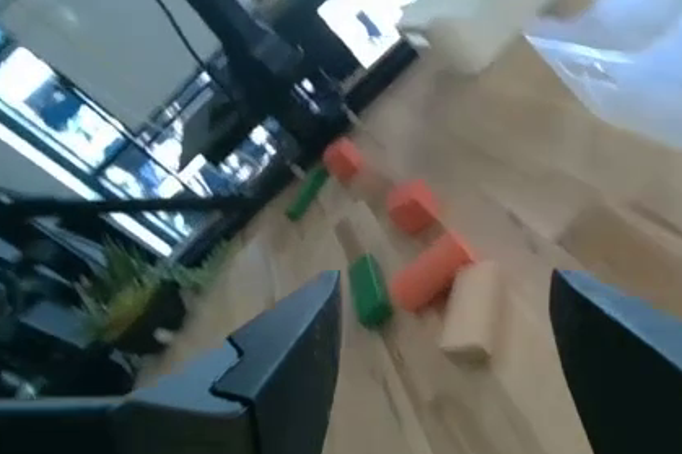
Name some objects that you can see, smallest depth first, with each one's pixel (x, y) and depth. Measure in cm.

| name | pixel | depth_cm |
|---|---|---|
| tan wooden block | [472, 311] | 32.4 |
| orange block | [432, 272] | 37.1 |
| green block | [368, 288] | 41.1 |
| orange block | [412, 207] | 44.5 |
| green potted plant | [129, 298] | 63.5 |

